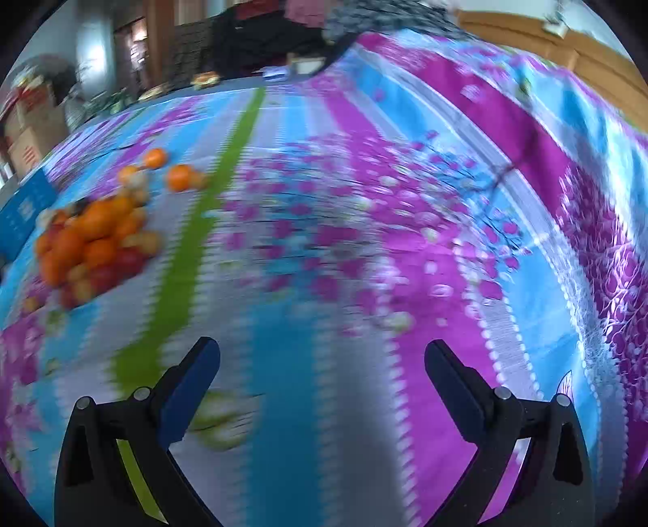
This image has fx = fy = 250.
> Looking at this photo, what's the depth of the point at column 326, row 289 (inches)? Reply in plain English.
From the lens, the point at column 326, row 289 is about 6.6 in away.
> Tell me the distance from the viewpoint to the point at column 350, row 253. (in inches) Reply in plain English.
The point at column 350, row 253 lies at roughly 7.3 in from the camera.
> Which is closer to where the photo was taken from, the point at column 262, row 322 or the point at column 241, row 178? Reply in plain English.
Of the point at column 262, row 322 and the point at column 241, row 178, the shallower in depth is the point at column 262, row 322.
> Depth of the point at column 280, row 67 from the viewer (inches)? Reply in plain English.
The depth at the point at column 280, row 67 is 27.7 in.
